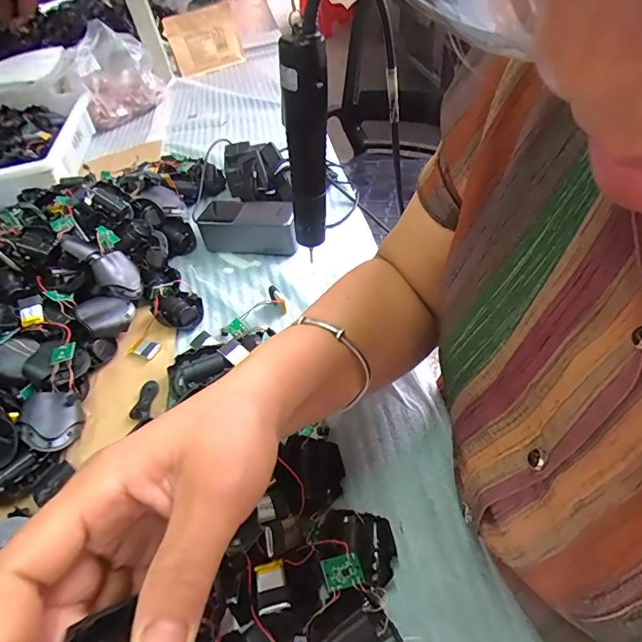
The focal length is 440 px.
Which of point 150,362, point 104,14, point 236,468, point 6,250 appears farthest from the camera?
point 104,14

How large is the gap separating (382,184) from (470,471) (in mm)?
1070

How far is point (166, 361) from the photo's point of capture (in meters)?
0.478

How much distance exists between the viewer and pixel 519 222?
0.730 ft

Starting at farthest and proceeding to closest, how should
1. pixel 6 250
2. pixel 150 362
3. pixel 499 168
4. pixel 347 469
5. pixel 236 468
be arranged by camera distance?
pixel 6 250 → pixel 150 362 → pixel 347 469 → pixel 499 168 → pixel 236 468

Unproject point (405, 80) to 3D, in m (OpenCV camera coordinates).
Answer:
(0.429, -1.224, 2.260)

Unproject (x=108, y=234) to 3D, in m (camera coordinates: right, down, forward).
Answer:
(-0.255, -0.104, 0.534)

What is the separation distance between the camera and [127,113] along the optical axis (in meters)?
0.981

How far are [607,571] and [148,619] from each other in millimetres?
186

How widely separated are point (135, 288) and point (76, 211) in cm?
12.9

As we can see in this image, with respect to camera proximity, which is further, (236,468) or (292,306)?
(292,306)

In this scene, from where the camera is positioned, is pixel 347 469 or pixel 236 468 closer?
pixel 236 468

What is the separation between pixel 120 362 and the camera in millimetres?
485

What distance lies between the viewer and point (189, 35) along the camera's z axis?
103.8cm

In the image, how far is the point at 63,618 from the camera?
0.160 metres

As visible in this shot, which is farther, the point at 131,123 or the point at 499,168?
the point at 131,123

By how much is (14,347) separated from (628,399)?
520 mm

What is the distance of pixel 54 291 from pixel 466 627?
1.638ft

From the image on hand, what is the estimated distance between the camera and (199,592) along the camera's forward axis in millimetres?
149

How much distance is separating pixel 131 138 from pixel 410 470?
89.6 cm

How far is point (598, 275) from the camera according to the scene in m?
0.184

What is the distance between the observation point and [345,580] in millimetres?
278

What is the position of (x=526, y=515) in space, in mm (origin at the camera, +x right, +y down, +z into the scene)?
(106, 101, 229)
